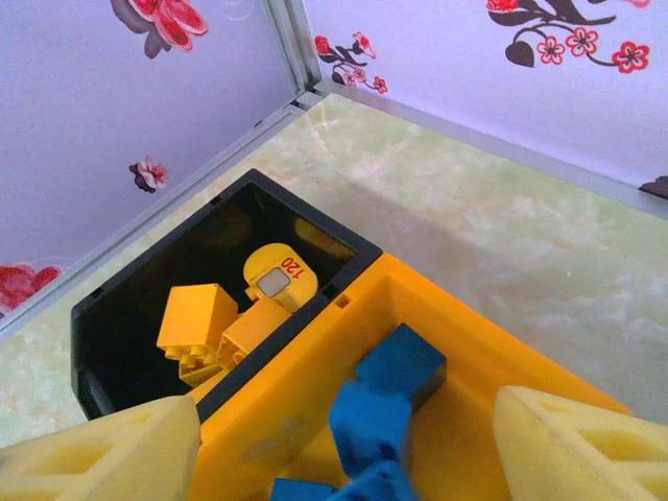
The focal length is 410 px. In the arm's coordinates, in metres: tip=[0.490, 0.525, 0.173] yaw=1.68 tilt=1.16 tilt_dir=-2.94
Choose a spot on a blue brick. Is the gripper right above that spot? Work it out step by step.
Blue brick: at (383, 482)
Where the gripper would land: (393, 487)
Error right in the picture ≈ -0.004 m
Error up in the picture ≈ 0.001 m
Picture right, in the arm's axes = (cos(yaw), sin(yaw)) = (cos(1.68), sin(1.68)) = (-0.109, 0.994)
Picture up, in the arm's axes = (-sin(yaw), cos(yaw)) = (-0.994, -0.109)
Move = error right × picture right + error up × picture up = -0.004 × (-0.109, 0.994) + 0.001 × (-0.994, -0.109) = (-0.001, -0.004) m
Target = tip + move = (0.490, 0.525) + (-0.001, -0.004) = (0.489, 0.521) m
Length of the move = √((-0.001)² + (-0.004)²) = 0.004 m
Lined up (within 0.02 m)? 0.004 < 0.02, so yes
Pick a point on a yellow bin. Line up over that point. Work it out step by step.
Yellow bin: at (269, 433)
Where the gripper would land: (393, 487)
Error right in the picture ≈ -0.058 m
Error up in the picture ≈ 0.028 m
Picture right, in the arm's axes = (cos(yaw), sin(yaw)) = (cos(1.68), sin(1.68)) = (-0.109, 0.994)
Picture up, in the arm's axes = (-sin(yaw), cos(yaw)) = (-0.994, -0.109)
Move = error right × picture right + error up × picture up = -0.058 × (-0.109, 0.994) + 0.028 × (-0.994, -0.109) = (-0.022, -0.061) m
Target = tip + move = (0.490, 0.525) + (-0.022, -0.061) = (0.468, 0.464) m
Length of the move = √((-0.022)² + (-0.061)²) = 0.065 m
Lined up already (within 0.02 m)? 0.065 ≥ 0.02, so no
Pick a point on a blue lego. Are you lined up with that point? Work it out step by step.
Blue lego: at (404, 365)
Where the gripper would land: (393, 487)
Error right in the picture ≈ 0.009 m
Error up in the picture ≈ 0.060 m
Picture right, in the arm's axes = (cos(yaw), sin(yaw)) = (cos(1.68), sin(1.68)) = (-0.109, 0.994)
Picture up, in the arm's axes = (-sin(yaw), cos(yaw)) = (-0.994, -0.109)
Move = error right × picture right + error up × picture up = 0.009 × (-0.109, 0.994) + 0.060 × (-0.994, -0.109) = (-0.061, 0.002) m
Target = tip + move = (0.490, 0.525) + (-0.061, 0.002) = (0.429, 0.527) m
Length of the move = √((-0.061)² + 0.002²) = 0.061 m
Lined up (within 0.02 m)? 0.061 ≥ 0.02, so no
